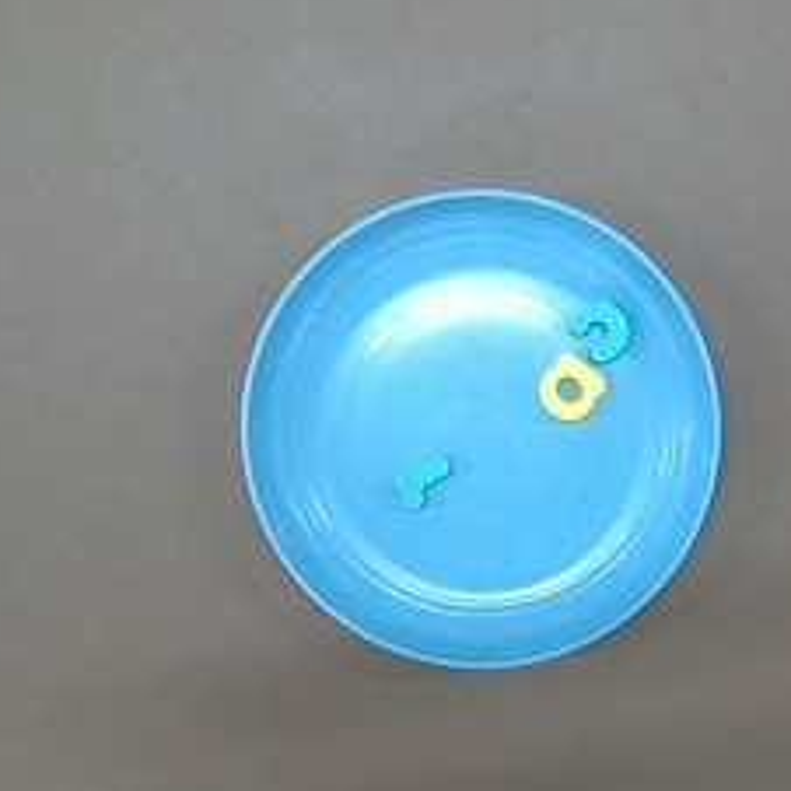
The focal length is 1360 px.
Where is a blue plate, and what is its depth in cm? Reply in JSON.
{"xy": [484, 404], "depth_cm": 57.3}
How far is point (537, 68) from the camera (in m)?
0.56
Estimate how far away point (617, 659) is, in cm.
60.1
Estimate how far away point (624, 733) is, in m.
0.61
